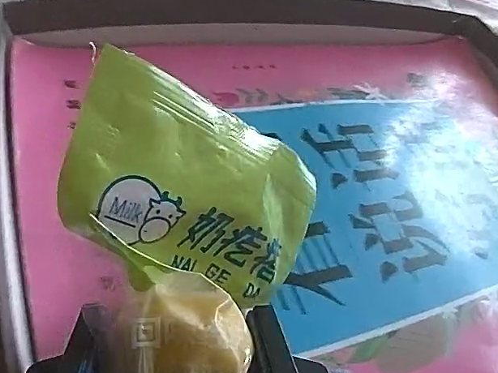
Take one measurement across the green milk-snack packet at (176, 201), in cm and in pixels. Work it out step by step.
Physical size: about 3.4 cm
Opposite edges: (151, 258), (219, 109)
Size in pixels = sqrt((219 - 151)^2 + (258 - 109)^2) = 164 px
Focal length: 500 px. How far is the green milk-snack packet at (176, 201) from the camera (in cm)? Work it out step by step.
Distance = focal length * physical size / size in pixels = 500 * 3.4 / 164 = 10.4 cm
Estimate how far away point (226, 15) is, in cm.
24.7
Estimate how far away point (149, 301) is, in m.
0.099
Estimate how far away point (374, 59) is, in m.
0.272
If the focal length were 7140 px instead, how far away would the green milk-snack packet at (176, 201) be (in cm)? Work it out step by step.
Distance = focal length * physical size / size in pixels = 7140 * 3.4 / 164 = 148.0 cm
